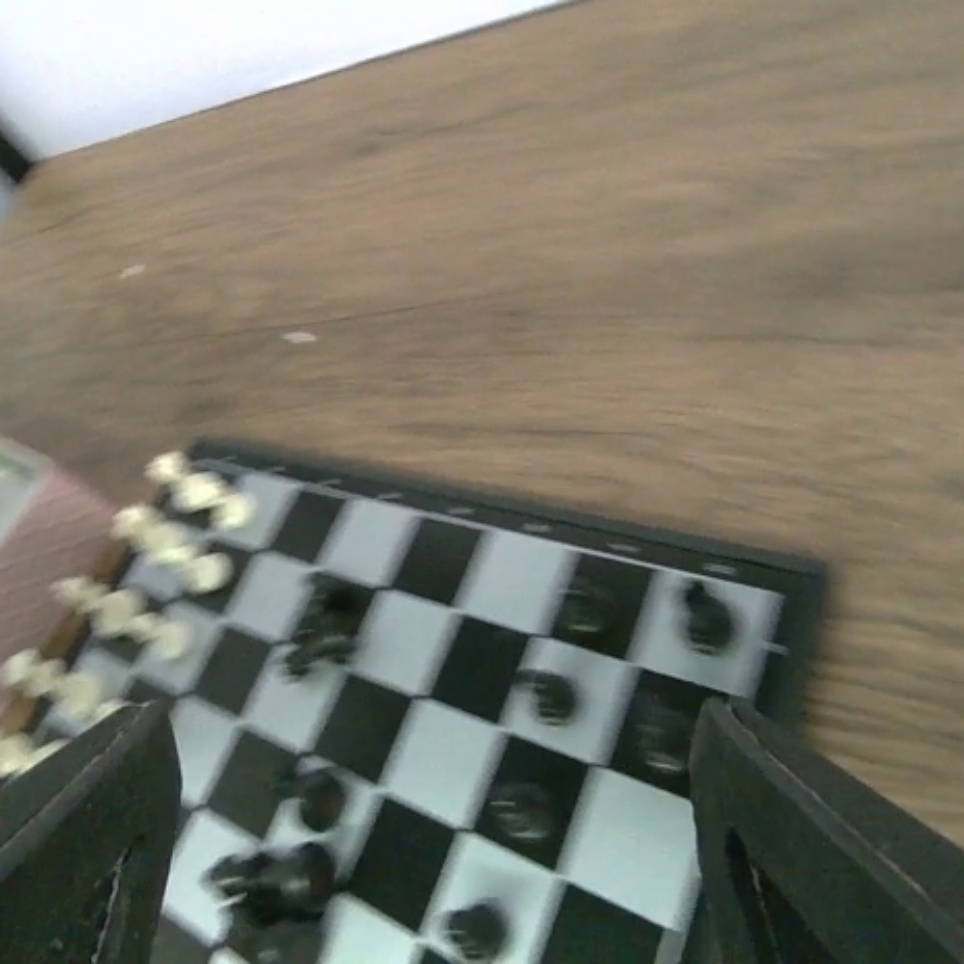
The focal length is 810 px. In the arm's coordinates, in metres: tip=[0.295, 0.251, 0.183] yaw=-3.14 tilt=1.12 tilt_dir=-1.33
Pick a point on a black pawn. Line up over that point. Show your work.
Black pawn: at (555, 692)
Where the gripper would land: (690, 915)
Gap right in the picture ~ -0.027 m
Gap up in the picture ~ 0.059 m
Picture right, in the arm's axes = (cos(yaw), sin(yaw)) = (cos(-3.14), sin(-3.14)) = (-1.000, -0.002)
Picture up, in the arm's axes = (-sin(yaw), cos(yaw)) = (0.002, -1.000)
Move = gap right * picture right + gap up * picture up = -0.027 * (-1.000, -0.002) + 0.059 * (0.002, -1.000) = (0.027, -0.059) m
Target = tip + move = (0.295, 0.251) + (0.027, -0.059) = (0.322, 0.192) m
Distance to move = sqrt(0.027**2 + (-0.059)**2) = 0.065 m
Lined up to begin with (within 0.02 m)? 0.065 >= 0.02, so no
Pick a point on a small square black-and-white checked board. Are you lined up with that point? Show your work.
Small square black-and-white checked board: at (420, 724)
Where the gripper would land: (690, 915)
Gap right in the picture ~ -0.075 m
Gap up in the picture ~ 0.059 m
Picture right, in the arm's axes = (cos(yaw), sin(yaw)) = (cos(-3.14), sin(-3.14)) = (-1.000, -0.002)
Picture up, in the arm's axes = (-sin(yaw), cos(yaw)) = (0.002, -1.000)
Move = gap right * picture right + gap up * picture up = -0.075 * (-1.000, -0.002) + 0.059 * (0.002, -1.000) = (0.075, -0.059) m
Target = tip + move = (0.295, 0.251) + (0.075, -0.059) = (0.370, 0.192) m
Distance to move = sqrt(0.075**2 + (-0.059)**2) = 0.095 m
Lined up (within 0.02 m)? 0.095 >= 0.02, so no
